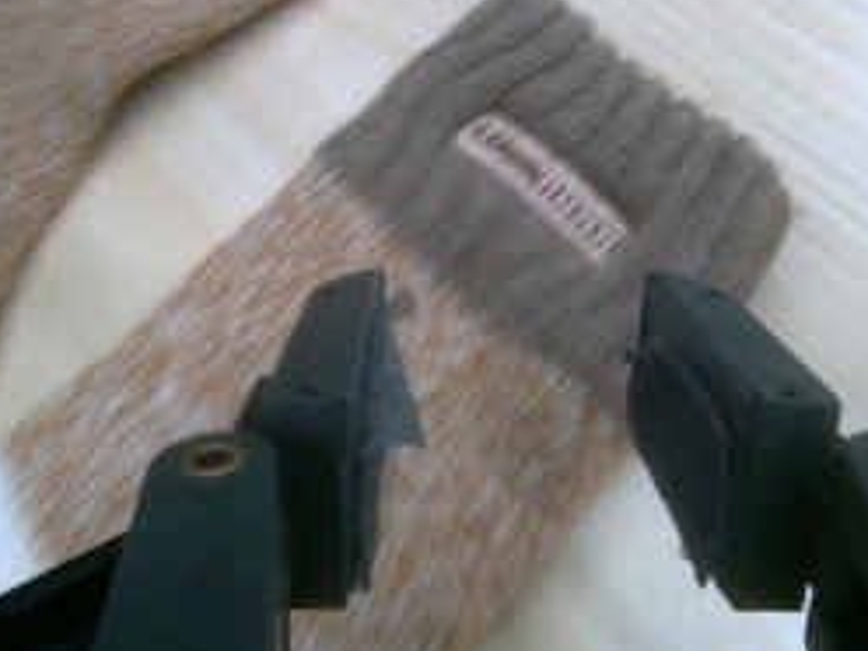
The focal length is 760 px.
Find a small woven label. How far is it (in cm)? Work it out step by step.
Position in the image: (491, 141)
Opposite edges: (474, 123), (617, 246)
Apparent size = sqrt((617 - 474)^2 + (246 - 123)^2) = 189 px
Actual size ≈ 3.8 cm
Distance = focal length * actual size / apparent size = 760 * 3.8 / 189 = 15.3 cm
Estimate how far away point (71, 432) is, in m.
0.129
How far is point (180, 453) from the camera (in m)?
0.069
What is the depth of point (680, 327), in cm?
8.7
